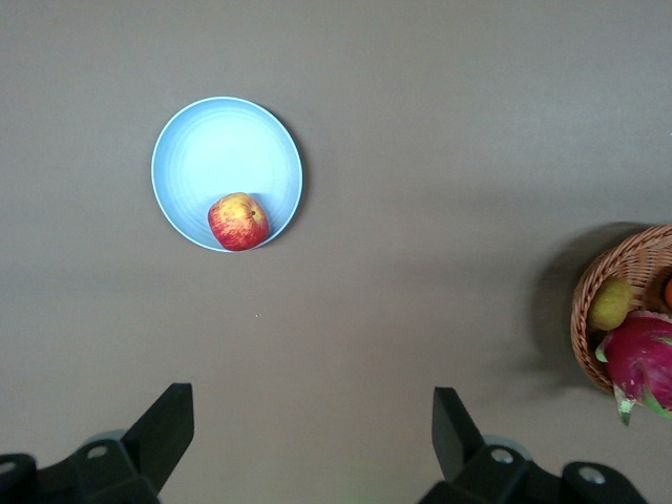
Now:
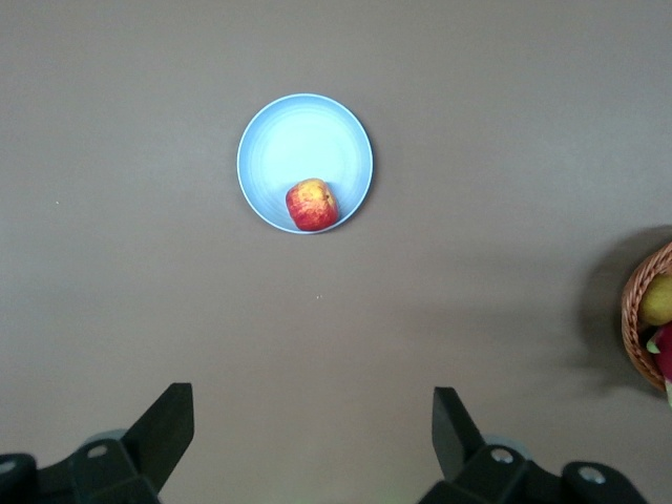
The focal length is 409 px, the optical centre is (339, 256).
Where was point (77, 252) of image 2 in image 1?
out of view
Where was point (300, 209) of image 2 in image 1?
[223, 230]
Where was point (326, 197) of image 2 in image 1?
[251, 215]
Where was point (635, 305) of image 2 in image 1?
[584, 311]
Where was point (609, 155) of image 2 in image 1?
[557, 151]
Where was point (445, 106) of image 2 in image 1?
[380, 103]
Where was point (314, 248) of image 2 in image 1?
[248, 264]
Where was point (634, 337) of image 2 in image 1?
[583, 344]
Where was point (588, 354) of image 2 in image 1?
[540, 357]
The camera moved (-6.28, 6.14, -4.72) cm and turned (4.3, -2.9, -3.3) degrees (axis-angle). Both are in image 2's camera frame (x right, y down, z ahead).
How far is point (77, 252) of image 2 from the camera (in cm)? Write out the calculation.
Match in image 1: out of view, so can't triangulate
Depth by eye ≈ 67.0 cm
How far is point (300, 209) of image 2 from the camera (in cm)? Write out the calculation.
Match in image 1: (223, 230)
Lens distortion: small
With the camera's turn undone = (223, 230) rotated by (-4.3, 2.9, 3.3) degrees = (246, 255)
Parallax in x = 246 − 300 = -54 px
Pixels from centre = 246 − 339 = -93 px
Depth = (focal length × move right − pixels from centre × move ahead) / parallax = (409 × (-6.28) − (-93) × (-4.72)) / (-54) = (-2568.52 − 438.96) / (-54) = -3007.48 / (-54) = 55.7 cm
